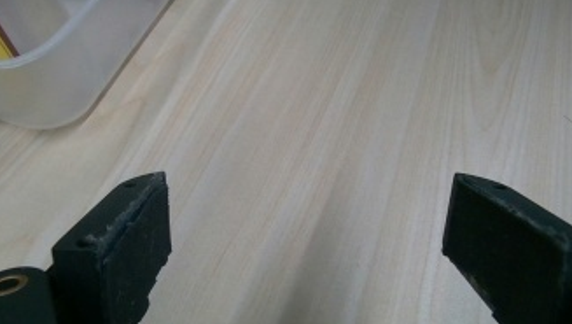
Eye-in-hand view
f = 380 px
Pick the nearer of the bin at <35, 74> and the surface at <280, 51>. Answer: The bin at <35, 74>.
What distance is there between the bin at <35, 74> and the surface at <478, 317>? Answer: About 19.5 cm.
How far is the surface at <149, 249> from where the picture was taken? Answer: About 7.8 cm.
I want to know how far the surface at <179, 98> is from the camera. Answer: About 19.4 cm.
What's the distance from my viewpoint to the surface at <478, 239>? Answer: About 8.7 cm.
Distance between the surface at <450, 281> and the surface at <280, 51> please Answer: About 14.5 cm.
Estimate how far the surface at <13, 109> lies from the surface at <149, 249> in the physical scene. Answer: About 12.3 cm.
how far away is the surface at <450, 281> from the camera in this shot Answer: About 15.6 cm.
